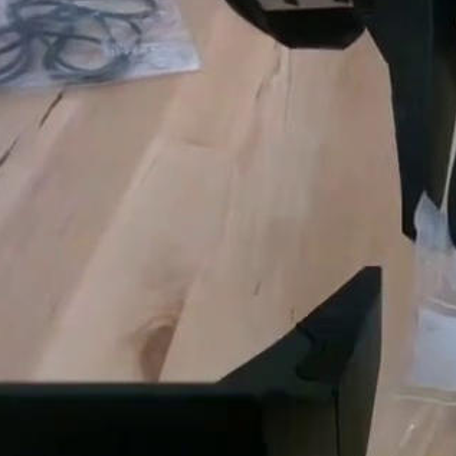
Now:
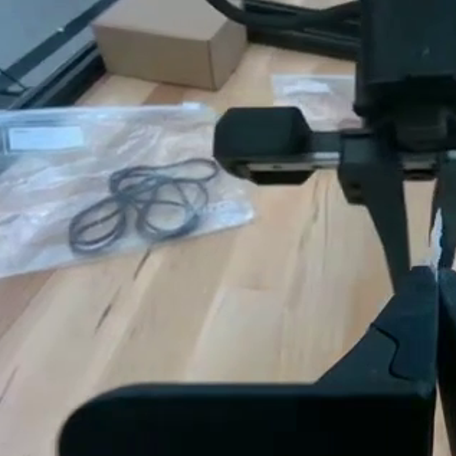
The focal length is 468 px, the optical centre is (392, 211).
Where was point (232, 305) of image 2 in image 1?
[167, 160]
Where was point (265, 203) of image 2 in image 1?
[213, 49]
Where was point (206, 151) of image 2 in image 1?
out of view
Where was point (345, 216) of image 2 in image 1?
[311, 68]
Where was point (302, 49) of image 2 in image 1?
out of view
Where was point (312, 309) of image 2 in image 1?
[268, 171]
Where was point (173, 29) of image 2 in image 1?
out of view
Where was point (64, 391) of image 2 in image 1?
out of view
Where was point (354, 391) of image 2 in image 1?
on the gripper
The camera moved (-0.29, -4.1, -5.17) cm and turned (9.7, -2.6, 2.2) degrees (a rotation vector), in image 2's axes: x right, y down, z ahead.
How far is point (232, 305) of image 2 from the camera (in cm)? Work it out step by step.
Match in image 1: (167, 160)
Lens distortion: small
With the camera's turn undone = (167, 160) rotated by (-9.7, 2.6, -2.2) degrees = (193, 248)
Shift in y = 248 - 305 = -57 px
Pixels from centre = 248 - 211 = 37 px
Depth = (focal length * move down - pixels from centre * move ahead) / shift = (468 * (-4.1) - 37 * (-5.17)) / (-57) = (-1918.8 - (-191.29)) / (-57) = -1727.51 / (-57) = 30.3 cm
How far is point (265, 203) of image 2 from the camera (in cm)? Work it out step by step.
Match in image 1: (213, 49)
Lens distortion: small
With the camera's turn undone = (213, 49) rotated by (-9.7, 2.6, -2.2) degrees = (239, 141)
Shift in y = 141 - 203 = -62 px
Pixels from centre = 141 - 211 = -70 px
Depth = (focal length * move down - pixels from centre * move ahead) / shift = (468 * (-4.1) - (-70) * (-5.17)) / (-62) = (-1918.8 - 361.9) / (-62) = -2280.7 / (-62) = 36.8 cm
